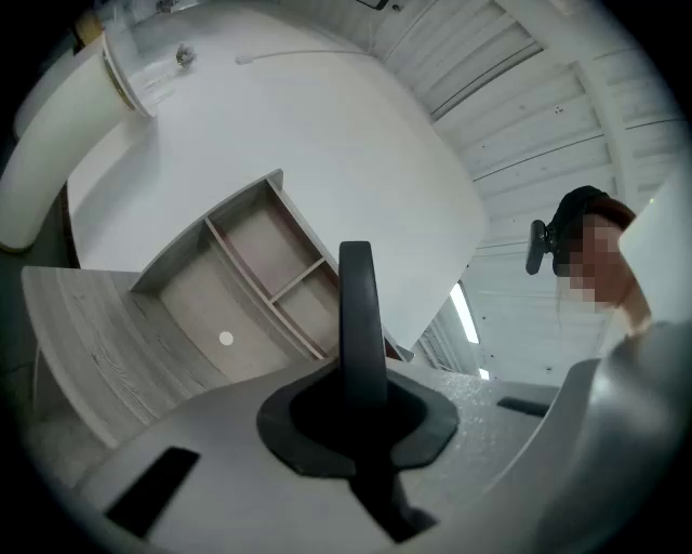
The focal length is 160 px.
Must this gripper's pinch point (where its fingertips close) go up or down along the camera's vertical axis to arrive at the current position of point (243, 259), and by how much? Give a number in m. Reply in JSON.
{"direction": "up", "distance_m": 0.101}

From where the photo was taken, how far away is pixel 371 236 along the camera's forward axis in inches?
23.08

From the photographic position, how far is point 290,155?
1.446 ft

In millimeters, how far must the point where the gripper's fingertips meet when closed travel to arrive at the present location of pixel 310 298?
420

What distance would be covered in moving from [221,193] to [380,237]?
54.7 centimetres

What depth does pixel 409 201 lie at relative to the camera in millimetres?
656

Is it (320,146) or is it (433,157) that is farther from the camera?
(433,157)

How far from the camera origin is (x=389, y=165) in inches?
23.73

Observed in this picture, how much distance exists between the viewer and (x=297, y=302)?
49.4 centimetres

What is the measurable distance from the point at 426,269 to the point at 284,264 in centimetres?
61.5

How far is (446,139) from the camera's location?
30.74 inches

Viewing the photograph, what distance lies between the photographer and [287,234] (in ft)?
1.544

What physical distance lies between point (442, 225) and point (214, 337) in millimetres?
1066

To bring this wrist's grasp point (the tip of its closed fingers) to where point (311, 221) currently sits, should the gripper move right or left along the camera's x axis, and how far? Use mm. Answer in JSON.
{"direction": "left", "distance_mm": 117}

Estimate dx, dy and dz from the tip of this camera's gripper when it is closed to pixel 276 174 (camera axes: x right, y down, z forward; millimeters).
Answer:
(-193, -320, 262)

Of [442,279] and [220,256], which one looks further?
[442,279]

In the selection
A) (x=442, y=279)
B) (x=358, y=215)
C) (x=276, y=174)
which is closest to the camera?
(x=276, y=174)

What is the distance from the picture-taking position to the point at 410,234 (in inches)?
26.21

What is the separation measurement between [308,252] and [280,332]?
266 millimetres

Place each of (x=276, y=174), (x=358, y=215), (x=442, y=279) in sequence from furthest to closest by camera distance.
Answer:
1. (x=442, y=279)
2. (x=358, y=215)
3. (x=276, y=174)

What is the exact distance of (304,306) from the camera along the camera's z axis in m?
0.504

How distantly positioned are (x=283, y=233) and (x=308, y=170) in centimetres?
22.5

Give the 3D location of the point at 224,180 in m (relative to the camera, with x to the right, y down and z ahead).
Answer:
(-0.355, -0.279, 0.370)

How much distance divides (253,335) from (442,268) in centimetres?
88.1

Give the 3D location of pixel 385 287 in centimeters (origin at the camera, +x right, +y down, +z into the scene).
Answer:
(15.2, 4.5, 62.7)

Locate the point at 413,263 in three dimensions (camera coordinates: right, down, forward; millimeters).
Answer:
(293, -54, 683)
